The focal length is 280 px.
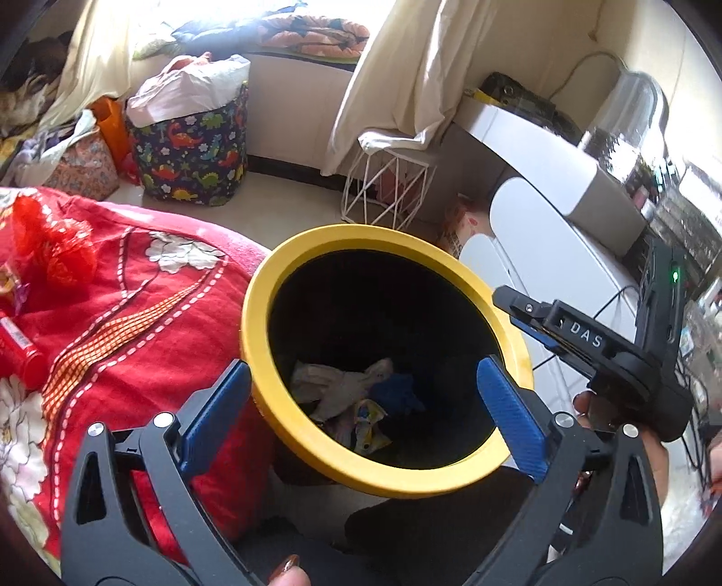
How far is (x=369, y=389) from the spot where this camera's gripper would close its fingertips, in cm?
26.6

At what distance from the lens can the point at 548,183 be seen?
18.90 inches

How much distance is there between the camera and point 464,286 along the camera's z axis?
1.005 feet

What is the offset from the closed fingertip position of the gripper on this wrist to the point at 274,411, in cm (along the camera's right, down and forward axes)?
(-4.7, 3.4, 0.7)

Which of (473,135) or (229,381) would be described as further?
(473,135)

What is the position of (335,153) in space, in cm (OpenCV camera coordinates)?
(-11.0, -57.0, 108.4)

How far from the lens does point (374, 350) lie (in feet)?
1.301

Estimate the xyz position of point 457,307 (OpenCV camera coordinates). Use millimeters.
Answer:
(114, 24, 315)

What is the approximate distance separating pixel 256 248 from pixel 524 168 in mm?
643

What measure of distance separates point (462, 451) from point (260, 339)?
196mm

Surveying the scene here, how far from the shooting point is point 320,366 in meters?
0.377

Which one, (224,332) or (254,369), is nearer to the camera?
(254,369)

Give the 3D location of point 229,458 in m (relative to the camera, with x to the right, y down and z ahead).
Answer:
(-0.089, 0.116, 0.146)

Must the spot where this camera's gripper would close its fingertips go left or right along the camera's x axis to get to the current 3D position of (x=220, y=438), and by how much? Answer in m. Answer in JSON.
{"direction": "left", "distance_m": 0.050}

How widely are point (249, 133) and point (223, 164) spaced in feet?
1.100

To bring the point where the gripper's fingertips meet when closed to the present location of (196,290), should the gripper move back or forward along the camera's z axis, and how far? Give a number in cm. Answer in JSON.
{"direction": "forward", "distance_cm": 6.6}

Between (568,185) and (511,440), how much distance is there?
1.858ft

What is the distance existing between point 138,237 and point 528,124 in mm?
836

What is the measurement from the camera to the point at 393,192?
1.200 meters

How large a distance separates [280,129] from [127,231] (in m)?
1.197

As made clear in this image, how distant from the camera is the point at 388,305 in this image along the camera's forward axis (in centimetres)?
35.3

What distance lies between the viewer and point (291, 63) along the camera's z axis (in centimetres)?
90.9

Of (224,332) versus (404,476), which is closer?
(404,476)

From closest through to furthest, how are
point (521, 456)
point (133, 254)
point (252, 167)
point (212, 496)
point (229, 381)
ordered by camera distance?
1. point (521, 456)
2. point (229, 381)
3. point (212, 496)
4. point (133, 254)
5. point (252, 167)

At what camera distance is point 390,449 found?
13.64 inches

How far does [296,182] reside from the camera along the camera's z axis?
4.444 ft

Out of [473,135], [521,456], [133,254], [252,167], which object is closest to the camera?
[521,456]
